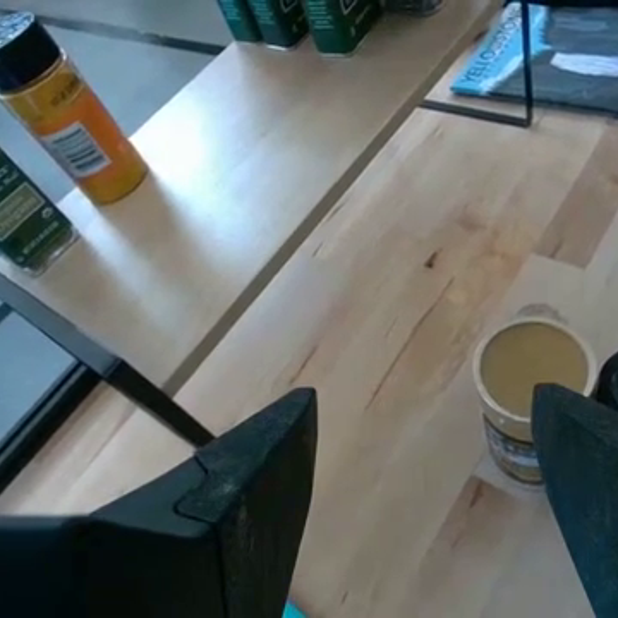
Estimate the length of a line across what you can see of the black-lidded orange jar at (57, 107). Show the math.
True size ≈ 4.5 cm
Endpoints: (29, 131), (87, 84)
Apparent size = sqrt((87 - 29)^2 + (131 - 84)^2) = 75 px
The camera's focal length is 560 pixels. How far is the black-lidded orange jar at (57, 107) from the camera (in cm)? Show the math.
Distance from the camera = focal length * true size / apparent size = 560 * 4.5 / 75 = 33.6 cm
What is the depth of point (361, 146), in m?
0.341
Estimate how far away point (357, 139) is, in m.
0.345
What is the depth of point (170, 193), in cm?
36.5
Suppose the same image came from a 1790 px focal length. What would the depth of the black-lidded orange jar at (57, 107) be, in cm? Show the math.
Distance from the camera = focal length * true size / apparent size = 1790 * 4.5 / 75 = 107.4 cm
